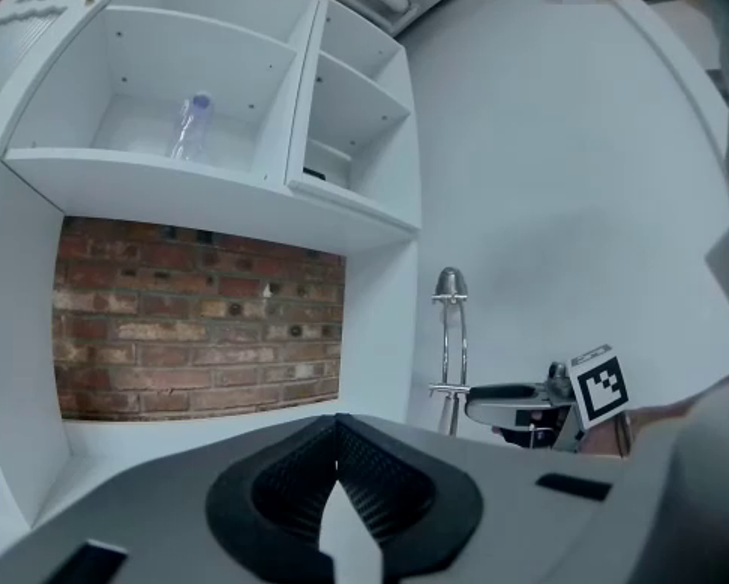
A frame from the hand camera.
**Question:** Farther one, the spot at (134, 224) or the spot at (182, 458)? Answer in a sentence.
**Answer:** Between the spot at (134, 224) and the spot at (182, 458), the more distant from the lens is the spot at (134, 224).

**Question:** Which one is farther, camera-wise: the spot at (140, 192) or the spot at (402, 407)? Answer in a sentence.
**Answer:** Of the spot at (140, 192) and the spot at (402, 407), the camera is farther from the spot at (402, 407).

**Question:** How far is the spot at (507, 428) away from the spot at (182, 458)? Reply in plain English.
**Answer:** Straight-line distance, the spot at (507, 428) to the spot at (182, 458): 30.6 cm.

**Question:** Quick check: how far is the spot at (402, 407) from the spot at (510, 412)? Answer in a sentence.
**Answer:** The spot at (402, 407) and the spot at (510, 412) are 28.0 cm apart.

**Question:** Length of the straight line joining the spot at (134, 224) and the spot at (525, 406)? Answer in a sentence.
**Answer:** The segment joining the spot at (134, 224) and the spot at (525, 406) has a length of 75.4 cm.

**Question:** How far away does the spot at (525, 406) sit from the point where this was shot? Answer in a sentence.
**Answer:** The spot at (525, 406) has a depth from the camera of 21.5 cm.

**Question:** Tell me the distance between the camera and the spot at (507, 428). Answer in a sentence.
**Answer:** Seen from the camera, the spot at (507, 428) lies at a depth of 22.4 cm.

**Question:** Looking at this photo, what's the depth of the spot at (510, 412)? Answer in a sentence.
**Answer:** The distance from the camera to the spot at (510, 412) is 22.1 cm.

